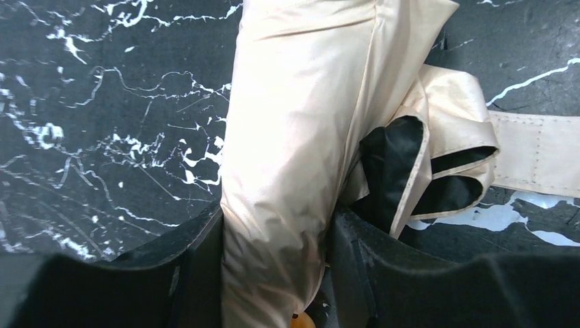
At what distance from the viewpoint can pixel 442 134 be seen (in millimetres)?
98

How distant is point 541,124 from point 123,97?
24.9 centimetres

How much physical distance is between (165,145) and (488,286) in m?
0.203

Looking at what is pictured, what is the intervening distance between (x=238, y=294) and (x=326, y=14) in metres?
0.105

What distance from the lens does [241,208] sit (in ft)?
0.350

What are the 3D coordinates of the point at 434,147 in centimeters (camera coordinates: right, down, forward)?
(5.0, -0.7, 9.9)

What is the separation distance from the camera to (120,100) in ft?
0.735

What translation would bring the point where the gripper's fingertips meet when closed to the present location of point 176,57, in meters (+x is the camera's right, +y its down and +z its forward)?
(-0.070, -0.090, 0.045)

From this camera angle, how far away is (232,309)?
116 mm

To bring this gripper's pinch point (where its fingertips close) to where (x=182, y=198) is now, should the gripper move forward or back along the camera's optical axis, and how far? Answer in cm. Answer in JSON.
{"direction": "forward", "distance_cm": 5.0}

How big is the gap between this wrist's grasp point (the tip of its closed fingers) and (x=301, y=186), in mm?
50

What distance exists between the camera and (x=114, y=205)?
9.26 inches

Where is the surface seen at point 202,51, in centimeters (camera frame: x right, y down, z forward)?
(-5.2, -7.2, 18.4)

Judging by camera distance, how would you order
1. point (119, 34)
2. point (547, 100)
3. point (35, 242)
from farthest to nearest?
point (35, 242), point (119, 34), point (547, 100)

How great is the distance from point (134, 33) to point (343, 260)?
214 millimetres

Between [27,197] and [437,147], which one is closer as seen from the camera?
[437,147]

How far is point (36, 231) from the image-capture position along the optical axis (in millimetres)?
298

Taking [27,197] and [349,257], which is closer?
[349,257]

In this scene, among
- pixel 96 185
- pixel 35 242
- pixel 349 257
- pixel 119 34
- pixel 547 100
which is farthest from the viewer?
pixel 35 242

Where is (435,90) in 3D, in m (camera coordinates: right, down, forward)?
(0.053, -0.027, 0.104)

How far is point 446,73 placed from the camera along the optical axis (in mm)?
103

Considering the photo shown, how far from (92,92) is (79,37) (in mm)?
49

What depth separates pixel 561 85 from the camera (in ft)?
0.355

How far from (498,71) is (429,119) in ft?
0.144

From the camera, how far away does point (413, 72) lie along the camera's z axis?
0.102 metres

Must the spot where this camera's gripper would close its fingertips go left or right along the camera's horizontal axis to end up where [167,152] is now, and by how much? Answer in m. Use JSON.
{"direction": "left", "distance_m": 0.078}

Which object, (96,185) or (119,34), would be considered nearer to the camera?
(119,34)
